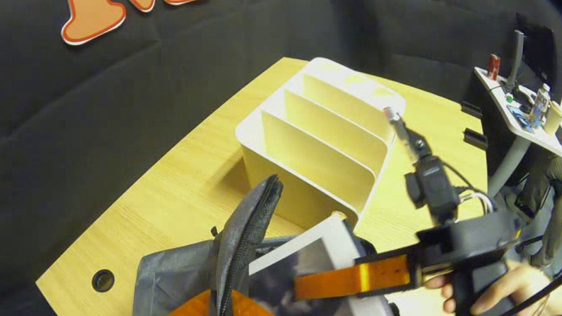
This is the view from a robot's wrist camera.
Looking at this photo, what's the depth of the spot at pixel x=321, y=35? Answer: 116.6 cm
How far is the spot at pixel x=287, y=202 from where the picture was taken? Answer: 49.2 cm
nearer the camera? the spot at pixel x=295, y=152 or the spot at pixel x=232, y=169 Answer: the spot at pixel x=295, y=152
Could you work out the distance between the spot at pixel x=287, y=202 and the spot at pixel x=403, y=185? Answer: 29.1 cm
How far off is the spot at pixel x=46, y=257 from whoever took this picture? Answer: 38.3 cm
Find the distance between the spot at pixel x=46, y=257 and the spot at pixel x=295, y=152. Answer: 60.4 cm
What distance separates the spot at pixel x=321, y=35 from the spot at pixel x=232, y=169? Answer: 94.2 cm
